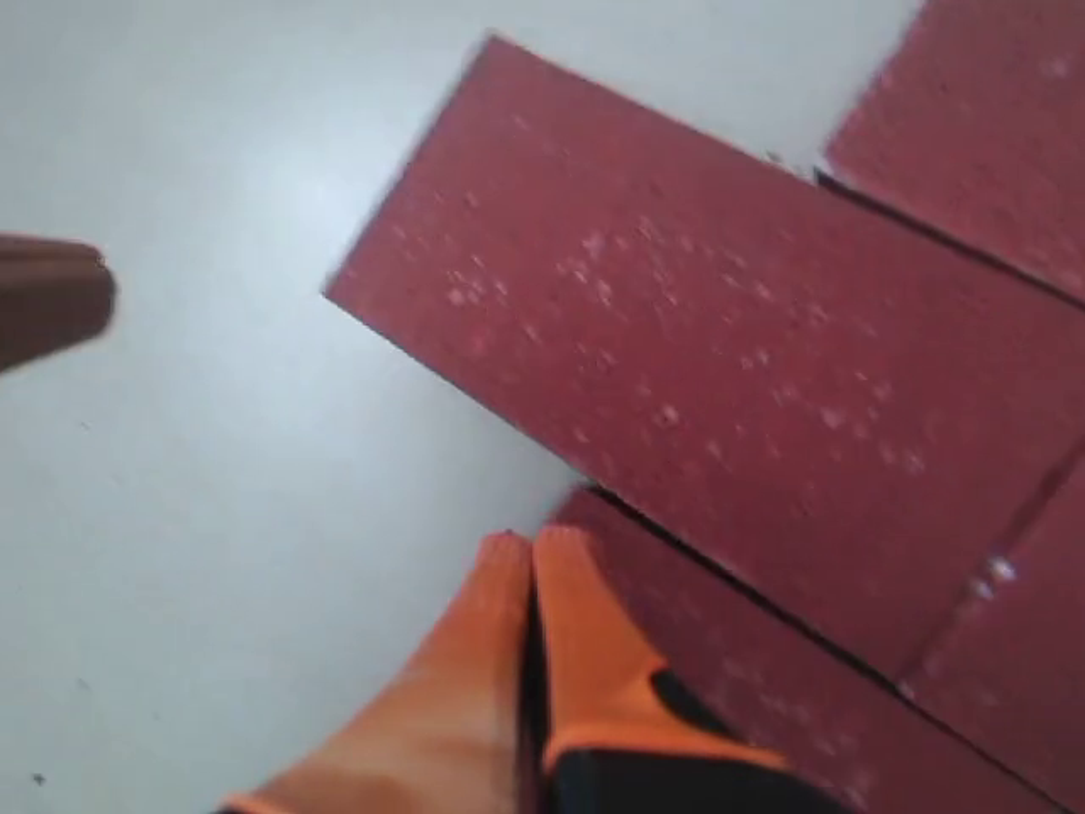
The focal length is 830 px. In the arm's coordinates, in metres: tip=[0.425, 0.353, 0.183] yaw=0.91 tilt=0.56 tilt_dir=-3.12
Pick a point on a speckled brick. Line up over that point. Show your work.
Speckled brick: pixel (831, 399)
Spot straight below the gripper: (701, 508)
Offset right in the picture: about 0.037 m
Offset up in the picture: about 0.034 m
Picture right, in the arm's axes = (cos(yaw), sin(yaw)) = (cos(0.91), sin(0.91)) = (0.614, 0.790)
Picture up, in the arm's axes = (-sin(yaw), cos(yaw)) = (-0.790, 0.614)
Move = offset right * picture right + offset up * picture up = 0.037 * (0.614, 0.790) + 0.034 * (-0.790, 0.614) = (-0.004, 0.050) m
New position = tip + move = (0.425, 0.353) + (-0.004, 0.050) = (0.421, 0.403) m
Length of the move = sqrt((-0.004)^2 + 0.050^2) = 0.050 m
Lined up before the move (within 0.02 m)? 0.050 >= 0.02, so no
